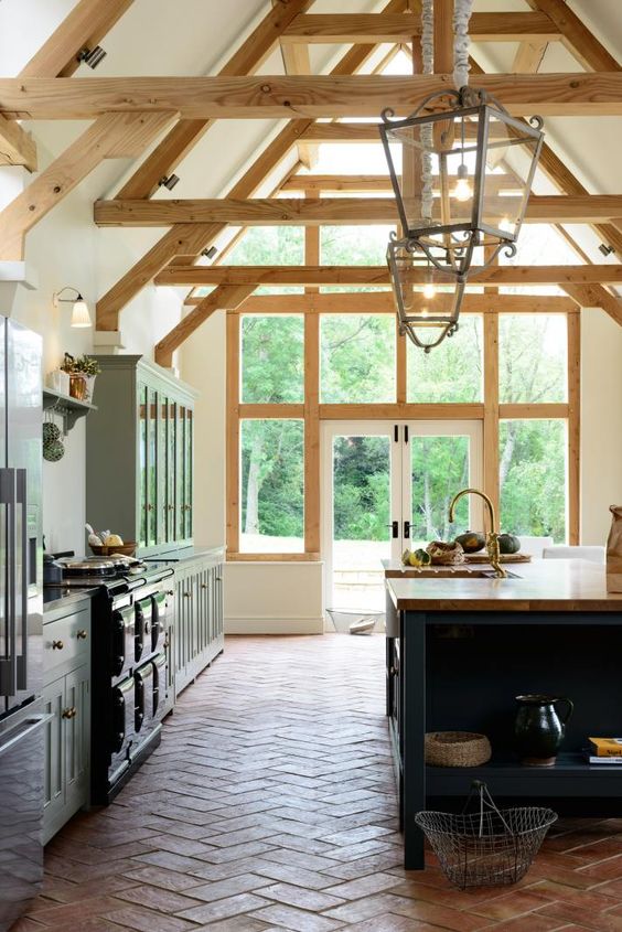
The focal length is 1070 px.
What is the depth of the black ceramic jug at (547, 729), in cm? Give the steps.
Endpoints: (543, 694), (543, 764)
Physical size ≈ 25.3 cm
Size in pixels = 764 − 694 = 70 px
Depth = focal length × physical size / size in pixels = 1070 × 25.3 / 70 = 386.7 cm
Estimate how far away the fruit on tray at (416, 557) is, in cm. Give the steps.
Endpoints: (401, 558), (430, 558)
Physical size ≈ 15.5 cm
Size in pixels = 430 − 401 = 29 px
Depth = focal length × physical size / size in pixels = 1070 × 15.5 / 29 = 571.9 cm
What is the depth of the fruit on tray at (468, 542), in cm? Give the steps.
Endpoints: (454, 540), (485, 540)
Physical size ≈ 19.3 cm
Size in pixels = 485 − 454 = 31 px
Depth = focal length × physical size / size in pixels = 1070 × 19.3 / 31 = 666.2 cm
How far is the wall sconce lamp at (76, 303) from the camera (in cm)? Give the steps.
Endpoints: (59, 289), (90, 327)
Physical size ≈ 27.8 cm
Size in pixels = √((90 − 59)² + (327 − 289)²) = 49 px
Depth = focal length × physical size / size in pixels = 1070 × 27.8 / 49 = 607.1 cm
